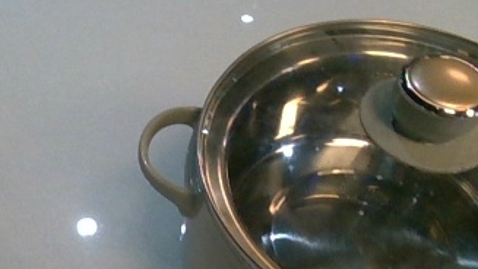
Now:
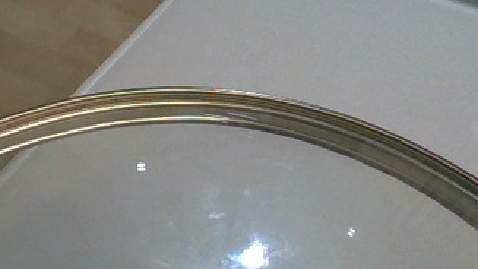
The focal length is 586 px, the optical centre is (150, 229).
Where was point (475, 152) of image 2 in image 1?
[96, 37]
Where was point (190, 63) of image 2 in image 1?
out of view
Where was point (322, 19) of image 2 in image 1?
out of view
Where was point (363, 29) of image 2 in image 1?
out of view
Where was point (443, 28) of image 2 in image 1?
out of view
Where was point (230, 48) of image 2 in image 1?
out of view
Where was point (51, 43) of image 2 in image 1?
out of view
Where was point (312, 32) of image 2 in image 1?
out of view
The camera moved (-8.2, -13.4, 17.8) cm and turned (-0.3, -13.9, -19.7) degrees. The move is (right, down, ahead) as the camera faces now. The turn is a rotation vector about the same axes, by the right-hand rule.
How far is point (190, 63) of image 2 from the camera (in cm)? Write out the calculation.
Match in image 1: out of view, so can't triangulate
Depth ~ 49.9 cm
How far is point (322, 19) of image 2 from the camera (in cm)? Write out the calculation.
Match in image 1: out of view, so can't triangulate
Depth ~ 53.2 cm
